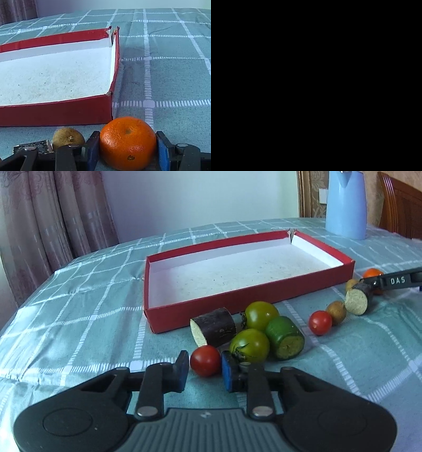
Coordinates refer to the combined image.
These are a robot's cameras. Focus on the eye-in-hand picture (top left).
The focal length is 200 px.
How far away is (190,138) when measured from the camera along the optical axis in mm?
164

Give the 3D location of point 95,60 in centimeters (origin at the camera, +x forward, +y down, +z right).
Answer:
(31.0, -3.9, -1.5)

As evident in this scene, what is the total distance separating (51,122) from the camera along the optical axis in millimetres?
196

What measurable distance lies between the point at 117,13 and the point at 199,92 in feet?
1.457

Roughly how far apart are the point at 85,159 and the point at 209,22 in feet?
1.624

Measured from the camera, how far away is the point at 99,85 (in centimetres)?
25.4

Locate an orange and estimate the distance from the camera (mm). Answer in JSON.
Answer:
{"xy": [128, 144], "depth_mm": 120}

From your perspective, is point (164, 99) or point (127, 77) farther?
point (127, 77)

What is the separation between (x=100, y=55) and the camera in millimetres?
322

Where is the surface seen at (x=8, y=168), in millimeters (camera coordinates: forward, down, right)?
(74, 36, -43)

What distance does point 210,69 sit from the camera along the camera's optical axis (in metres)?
0.257

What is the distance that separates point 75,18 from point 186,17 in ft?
1.057

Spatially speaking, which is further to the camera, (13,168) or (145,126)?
(145,126)

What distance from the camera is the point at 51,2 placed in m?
1.289

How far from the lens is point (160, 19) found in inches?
19.05

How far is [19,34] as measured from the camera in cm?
52.0

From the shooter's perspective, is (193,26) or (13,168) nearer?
(13,168)

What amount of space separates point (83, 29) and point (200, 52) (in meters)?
0.284
